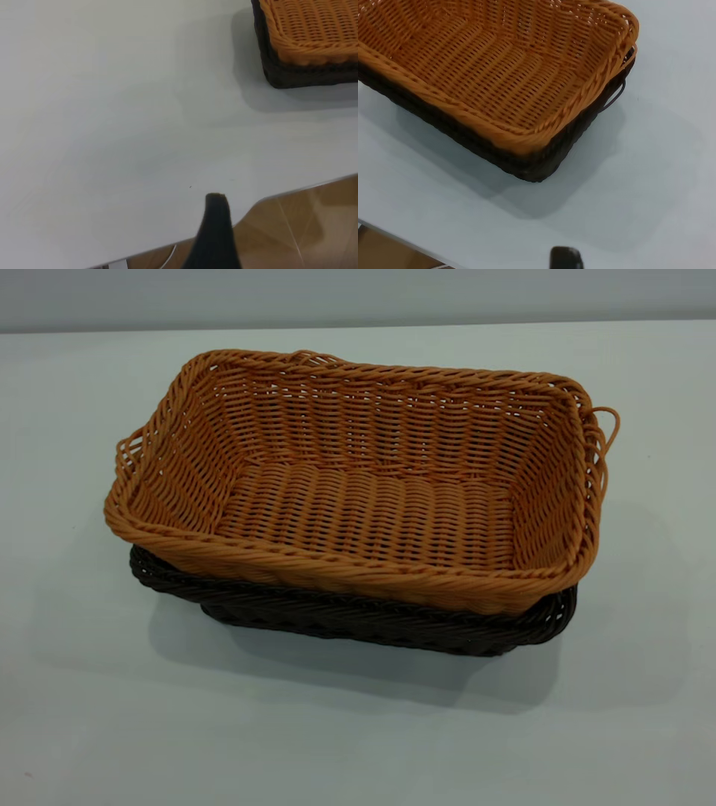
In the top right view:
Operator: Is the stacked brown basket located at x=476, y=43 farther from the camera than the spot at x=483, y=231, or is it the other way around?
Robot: The stacked brown basket located at x=476, y=43.
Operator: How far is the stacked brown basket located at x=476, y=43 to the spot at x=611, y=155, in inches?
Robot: About 8.8 inches.
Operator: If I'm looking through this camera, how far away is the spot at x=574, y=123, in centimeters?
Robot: That's 45.5 centimeters.
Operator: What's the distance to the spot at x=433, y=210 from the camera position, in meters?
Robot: Roughly 0.511 meters.
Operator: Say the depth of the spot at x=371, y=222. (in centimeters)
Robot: Looks like 50.4 centimeters.
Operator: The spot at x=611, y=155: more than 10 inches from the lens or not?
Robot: yes
